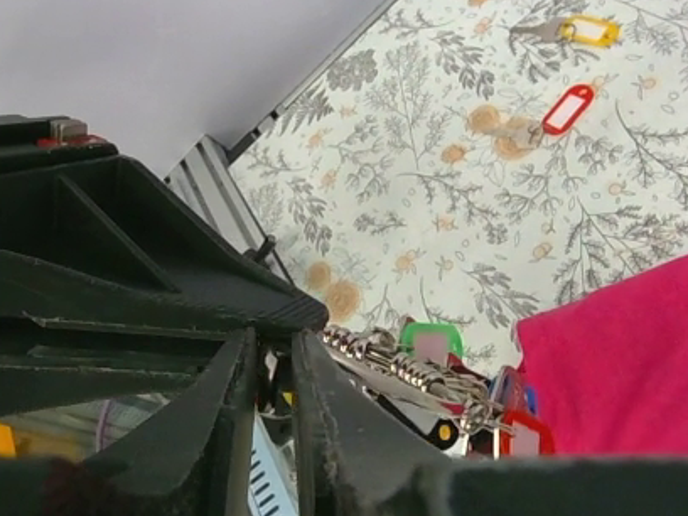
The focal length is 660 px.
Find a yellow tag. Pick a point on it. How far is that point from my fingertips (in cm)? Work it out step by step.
Where the fingertips would meet: at (274, 341), depth: about 14.9 cm
Yellow tag: at (587, 31), depth: about 54.2 cm
Ahead = object depth - fingertip depth = 54.2 - 14.9 = 39.3 cm
Right of the fingertips: about 25.8 cm
Down from the fingertips: about -20.7 cm
Distance = sqrt(ahead^2 + right^2 + down^2) = sqrt(39.3^2 + 25.8^2 + (-20.7)^2) = 51.4 cm
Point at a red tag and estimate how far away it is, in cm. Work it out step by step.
Location: (577, 98)
Edge pixels: (548, 132), (588, 86)
Apparent size = sqrt((588 - 548)^2 + (132 - 86)^2) = 61 px
Physical size: about 4.8 cm
Distance from the camera = focal length * physical size / apparent size = 660 * 4.8 / 61 = 51.9 cm
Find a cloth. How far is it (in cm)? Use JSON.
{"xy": [685, 360], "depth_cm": 39.1}
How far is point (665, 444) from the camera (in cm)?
37.9
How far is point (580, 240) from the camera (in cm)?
47.9
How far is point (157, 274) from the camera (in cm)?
15.6
